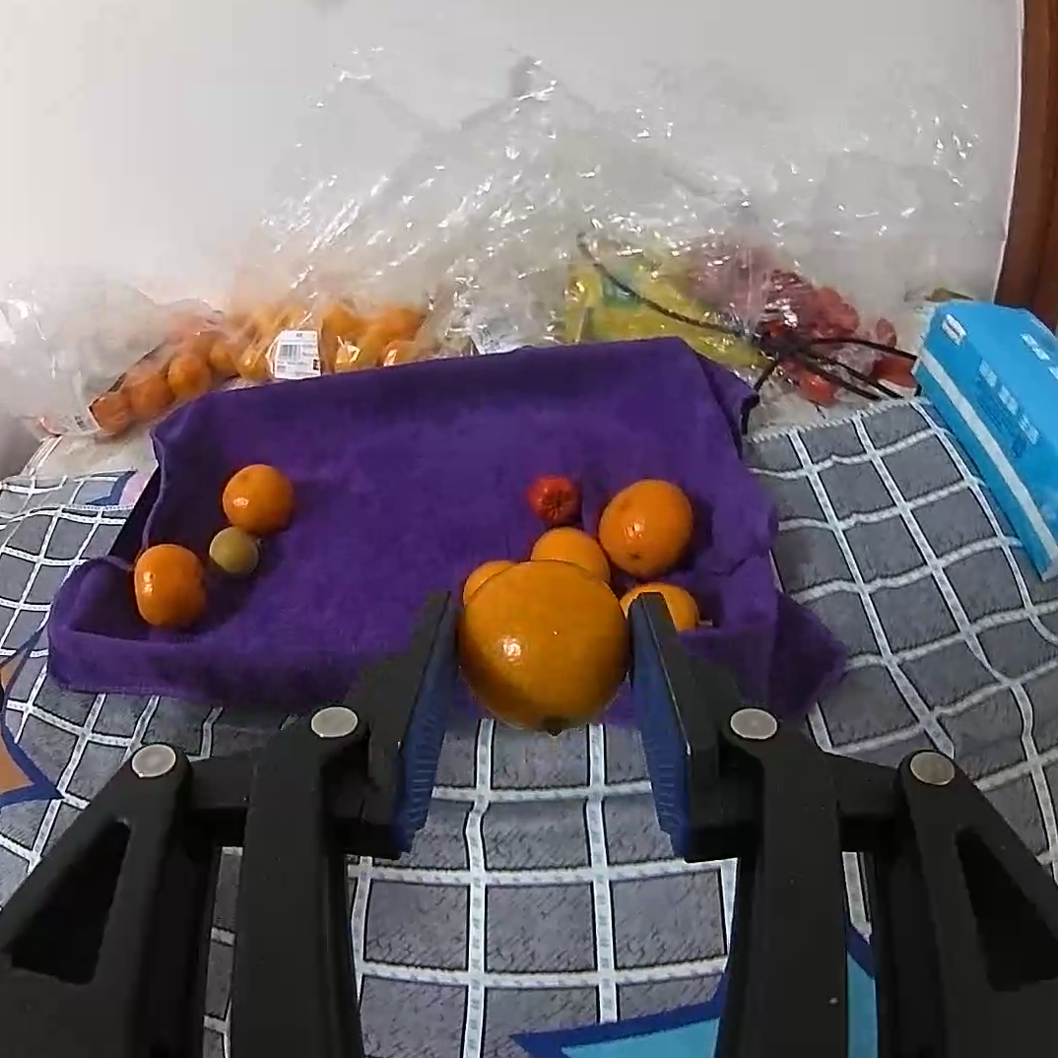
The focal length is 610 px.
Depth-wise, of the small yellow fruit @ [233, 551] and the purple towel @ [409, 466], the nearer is the small yellow fruit.
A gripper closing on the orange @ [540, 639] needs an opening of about three centimetres.
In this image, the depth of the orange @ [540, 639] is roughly ten centimetres.
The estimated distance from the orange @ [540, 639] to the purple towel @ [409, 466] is twenty-five centimetres.
